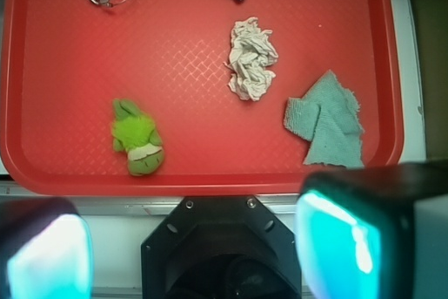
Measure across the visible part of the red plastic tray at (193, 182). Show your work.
Real size ≈ 40.6 cm
Edges: (2, 55), (395, 48)
Size in pixels = sqrt((395 - 2)^2 + (55 - 48)^2) = 393 px
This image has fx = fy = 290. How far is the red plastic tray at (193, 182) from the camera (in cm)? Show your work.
Depth = focal length * real size / size in pixels = 290 * 40.6 / 393 = 30.0 cm
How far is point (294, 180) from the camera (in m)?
0.276
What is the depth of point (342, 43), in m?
0.299
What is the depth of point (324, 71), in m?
0.295
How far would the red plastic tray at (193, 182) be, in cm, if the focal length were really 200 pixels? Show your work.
Depth = focal length * real size / size in pixels = 200 * 40.6 / 393 = 20.7 cm
